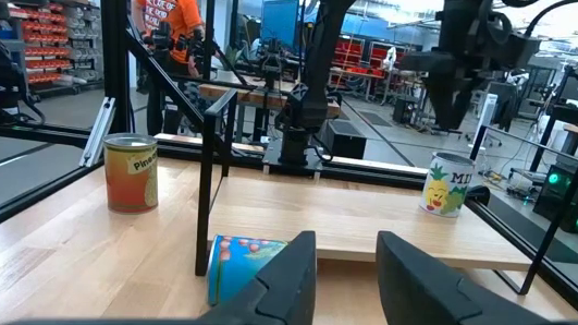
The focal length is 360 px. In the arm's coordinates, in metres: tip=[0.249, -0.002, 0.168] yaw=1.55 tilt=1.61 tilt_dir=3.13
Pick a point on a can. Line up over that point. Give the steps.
Can: at (128, 147)
Where the gripper would land: below the image
Offset right in the image ≈ -0.249 m
Offset up in the image ≈ 0.354 m
Image right, in the arm's axes = (cos(yaw), sin(yaw)) = (cos(1.55), sin(1.55)) = (0.021, 1.000)
Image up, in the arm's axes = (-sin(yaw), cos(yaw)) = (-1.000, 0.021)
Move = offset right × image right + offset up × image up = -0.249 × (0.021, 1.000) + 0.354 × (-1.000, 0.021) = (-0.359, -0.242) m
Goal = tip + move = (0.249, -0.002) + (-0.359, -0.242) = (-0.110, -0.244) m
Distance to move = √((-0.359)² + (-0.242)²) = 0.433 m
Already lined up (within 0.02 m)? 0.433 ≥ 0.02, so no
